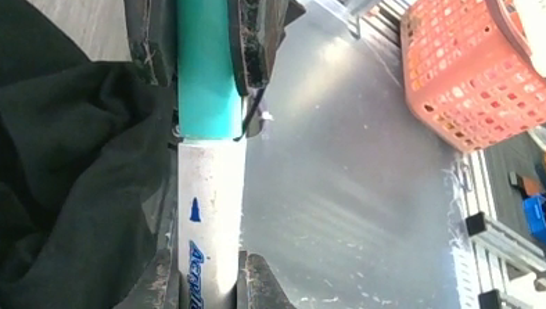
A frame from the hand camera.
What's the z-distance of pixel (466, 212) from the camera (mm)? Just the number. -> 838
Measure pixel (319, 9) to pixel (466, 212), straight line. Report lengths in mm. Just the number. -> 339
How much more distant from the viewpoint is pixel (403, 280) than pixel (269, 258) (mm)? Just the number. -> 124
What's the range from the camera to pixel (466, 301) (mm)? Just the number. -> 734
Estimate how far from the lens pixel (319, 9) is. Report lengths in mm. Just the number. -> 823
If I'm looking through this camera, how far away is pixel (507, 268) (mm)? Just the number. -> 850
